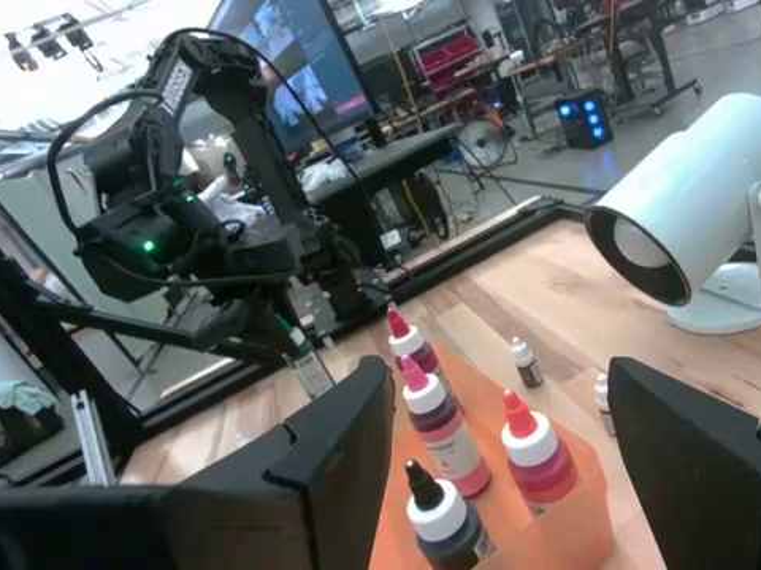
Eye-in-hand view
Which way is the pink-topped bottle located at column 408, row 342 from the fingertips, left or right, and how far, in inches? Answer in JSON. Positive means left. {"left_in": 2.0}
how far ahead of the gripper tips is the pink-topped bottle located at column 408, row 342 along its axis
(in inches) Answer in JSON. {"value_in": 11.8}
